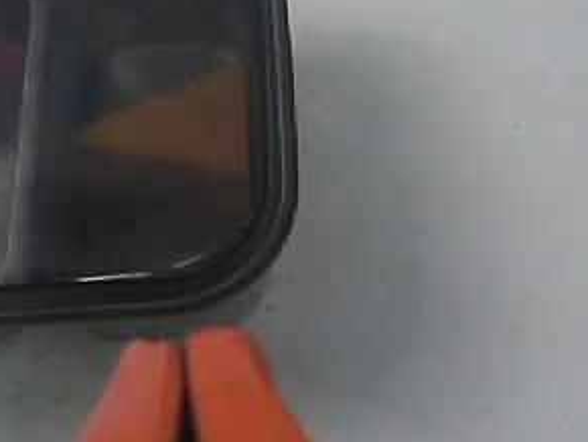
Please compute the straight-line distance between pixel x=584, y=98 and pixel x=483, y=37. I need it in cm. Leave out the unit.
4.4
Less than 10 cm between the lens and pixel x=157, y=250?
no
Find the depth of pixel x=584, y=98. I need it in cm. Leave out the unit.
38.2
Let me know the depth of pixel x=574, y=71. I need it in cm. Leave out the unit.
38.7
